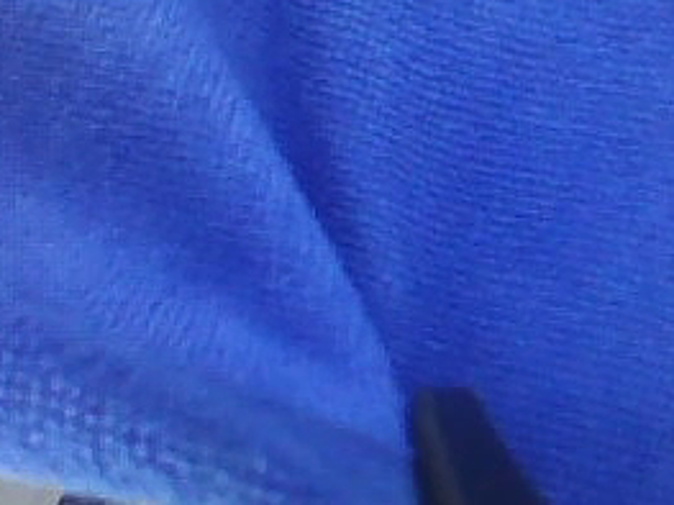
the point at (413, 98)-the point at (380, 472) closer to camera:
The point at (380, 472).
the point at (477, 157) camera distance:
6 inches.
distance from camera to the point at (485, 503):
4 inches.
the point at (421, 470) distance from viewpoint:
4 inches.
